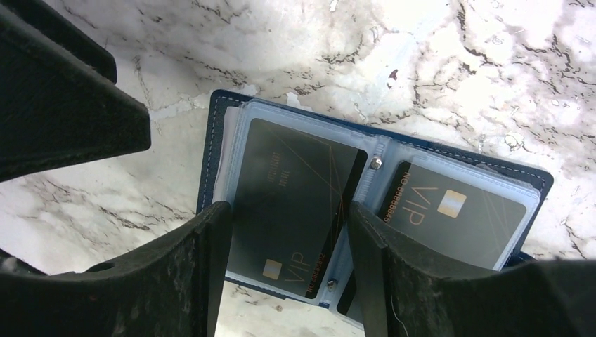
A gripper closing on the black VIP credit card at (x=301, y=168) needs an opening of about 5.2 centimeters.
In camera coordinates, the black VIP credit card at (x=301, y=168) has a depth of 13.6 centimeters.
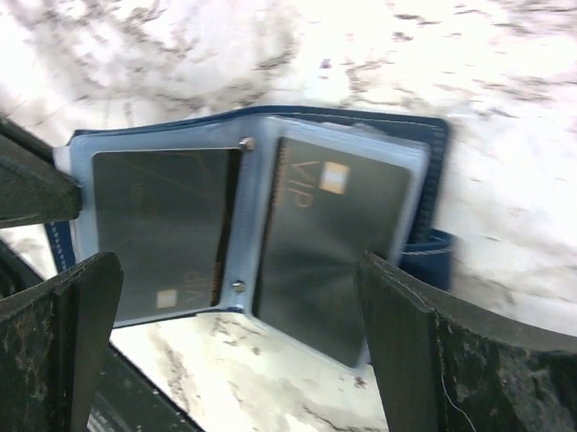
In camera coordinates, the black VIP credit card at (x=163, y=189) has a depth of 15.2 centimeters.
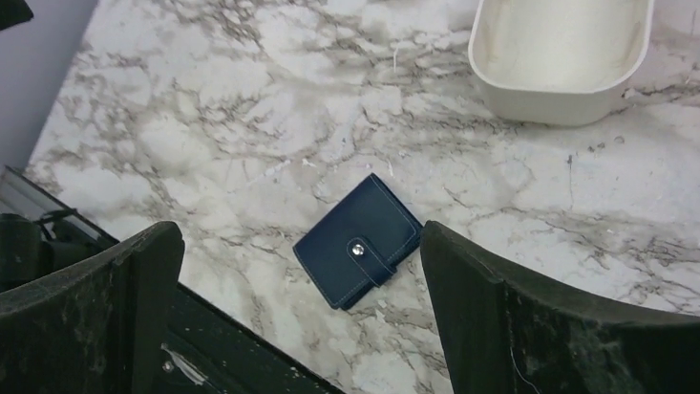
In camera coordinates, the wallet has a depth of 35.9 centimeters.
